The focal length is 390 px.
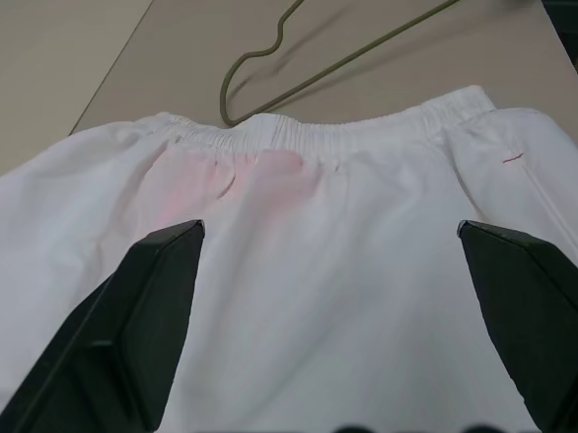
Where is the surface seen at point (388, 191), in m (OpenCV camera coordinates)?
(0.053, -0.013, 0.207)

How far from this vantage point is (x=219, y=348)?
168mm

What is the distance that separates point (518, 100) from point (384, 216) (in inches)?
4.75

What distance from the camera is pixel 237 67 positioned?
1.043 feet

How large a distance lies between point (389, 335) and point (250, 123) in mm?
162

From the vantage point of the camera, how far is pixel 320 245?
19.5cm

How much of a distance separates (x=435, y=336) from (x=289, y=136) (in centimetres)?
14.5

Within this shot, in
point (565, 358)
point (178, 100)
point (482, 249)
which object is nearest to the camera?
point (565, 358)

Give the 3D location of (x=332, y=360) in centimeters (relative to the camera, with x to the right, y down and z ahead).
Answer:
(1.8, 6.0, 16.1)

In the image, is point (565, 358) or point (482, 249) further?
point (482, 249)

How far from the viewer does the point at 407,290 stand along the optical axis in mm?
172

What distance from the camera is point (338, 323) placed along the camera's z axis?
0.169m

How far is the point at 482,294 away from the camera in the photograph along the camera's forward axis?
9.4cm

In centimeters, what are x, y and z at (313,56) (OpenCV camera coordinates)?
(1.9, -12.6, 30.3)

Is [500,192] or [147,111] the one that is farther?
[147,111]

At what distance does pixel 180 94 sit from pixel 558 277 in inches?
12.01

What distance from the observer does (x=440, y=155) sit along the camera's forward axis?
0.211 meters

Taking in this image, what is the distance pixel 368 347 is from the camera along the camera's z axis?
0.528 feet

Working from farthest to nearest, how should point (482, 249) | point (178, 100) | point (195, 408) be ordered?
1. point (178, 100)
2. point (195, 408)
3. point (482, 249)

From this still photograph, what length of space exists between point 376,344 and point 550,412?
9.5 cm

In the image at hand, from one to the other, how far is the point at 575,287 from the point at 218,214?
17.6 centimetres

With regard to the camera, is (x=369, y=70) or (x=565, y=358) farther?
(x=369, y=70)

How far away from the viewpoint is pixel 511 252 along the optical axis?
81 mm
